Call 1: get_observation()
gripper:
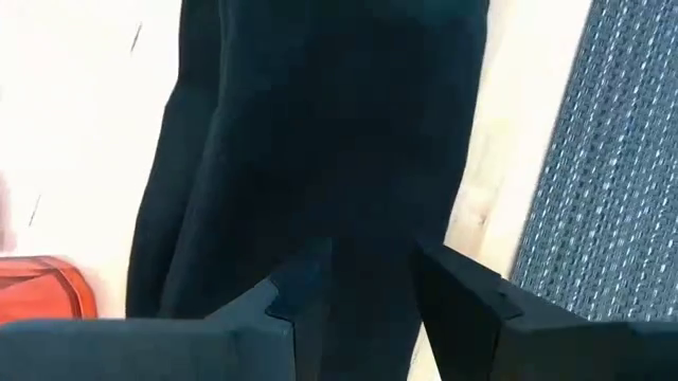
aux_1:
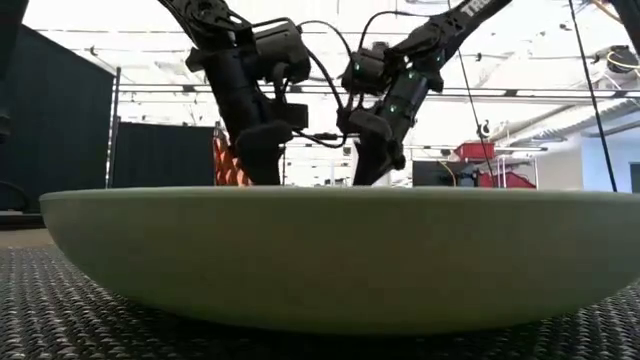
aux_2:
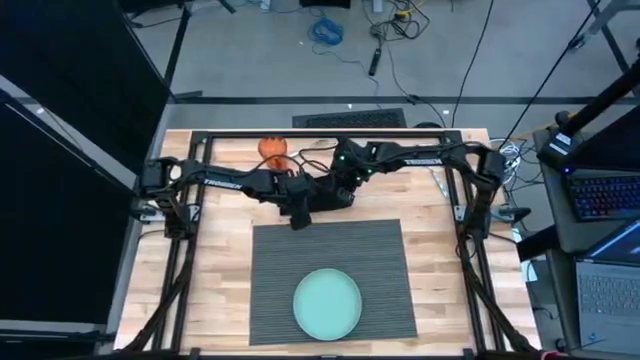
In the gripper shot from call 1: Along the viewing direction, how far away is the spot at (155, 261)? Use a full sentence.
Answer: From the lens, the spot at (155, 261) is about 0.159 metres away.
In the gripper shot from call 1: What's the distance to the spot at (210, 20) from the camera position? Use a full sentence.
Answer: From the lens, the spot at (210, 20) is about 0.162 metres away.
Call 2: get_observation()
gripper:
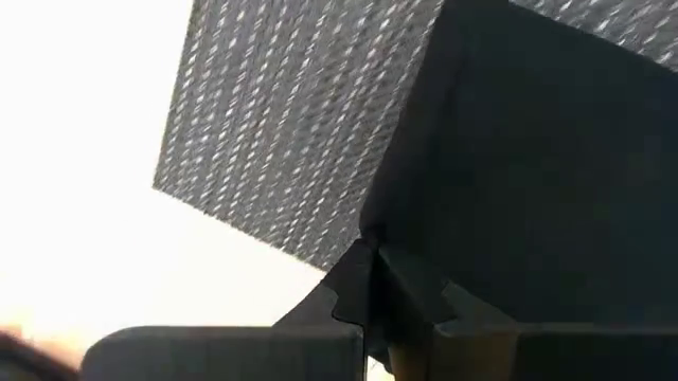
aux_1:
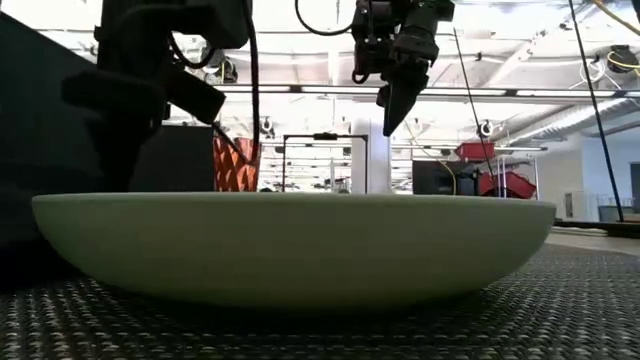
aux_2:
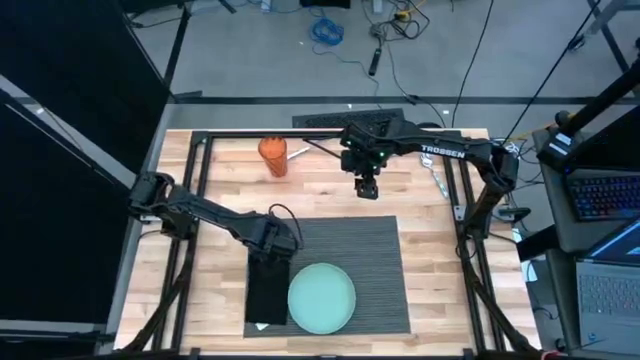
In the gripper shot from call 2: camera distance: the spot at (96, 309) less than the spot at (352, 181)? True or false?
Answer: False
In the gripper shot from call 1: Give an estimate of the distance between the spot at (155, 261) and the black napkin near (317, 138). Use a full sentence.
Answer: A straight line from the spot at (155, 261) to the black napkin near (317, 138) would be 0.095 metres long.
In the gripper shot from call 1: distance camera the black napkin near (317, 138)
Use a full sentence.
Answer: The black napkin near (317, 138) has a depth from the camera of 0.149 metres.
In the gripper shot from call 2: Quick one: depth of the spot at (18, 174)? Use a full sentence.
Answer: The depth at the spot at (18, 174) is 0.181 metres.
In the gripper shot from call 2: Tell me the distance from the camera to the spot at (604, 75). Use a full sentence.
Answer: The image puts the spot at (604, 75) at a depth of 0.103 metres.
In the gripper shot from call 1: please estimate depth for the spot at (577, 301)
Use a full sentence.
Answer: Measured from the camera, the spot at (577, 301) is 0.140 metres away.
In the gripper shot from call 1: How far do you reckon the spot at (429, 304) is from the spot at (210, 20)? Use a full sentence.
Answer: distance from the spot at (429, 304) to the spot at (210, 20) is roughly 0.158 metres
